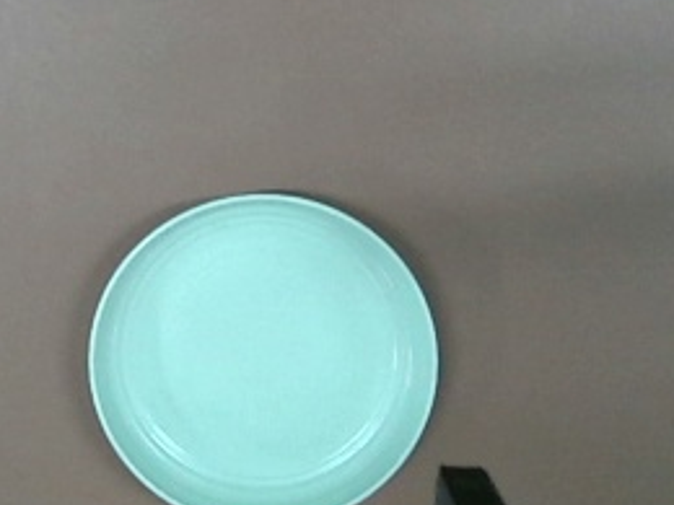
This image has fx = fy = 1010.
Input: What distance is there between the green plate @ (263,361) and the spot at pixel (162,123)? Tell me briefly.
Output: Roughly 153 millimeters.
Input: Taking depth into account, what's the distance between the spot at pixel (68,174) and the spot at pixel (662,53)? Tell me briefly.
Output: 352 millimeters
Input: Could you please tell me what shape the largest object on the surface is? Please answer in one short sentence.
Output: It is round.
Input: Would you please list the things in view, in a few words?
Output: Mint-green plate, brownish-grey surface, black gripper tip
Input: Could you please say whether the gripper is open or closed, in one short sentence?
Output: I can't tell, because only a small black part at the bottom edge is visible.
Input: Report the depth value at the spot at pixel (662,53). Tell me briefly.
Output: 600 millimeters.
